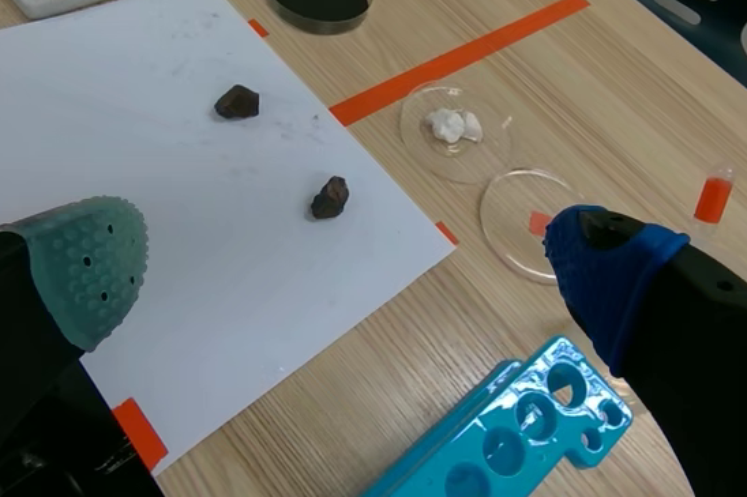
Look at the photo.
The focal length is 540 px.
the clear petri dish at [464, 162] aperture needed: 9 centimeters
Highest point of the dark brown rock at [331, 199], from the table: 2 centimeters
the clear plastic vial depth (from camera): 26 centimeters
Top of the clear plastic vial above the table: 13 centimeters
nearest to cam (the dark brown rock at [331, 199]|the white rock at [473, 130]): the dark brown rock
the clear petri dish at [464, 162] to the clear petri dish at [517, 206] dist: 5 centimeters
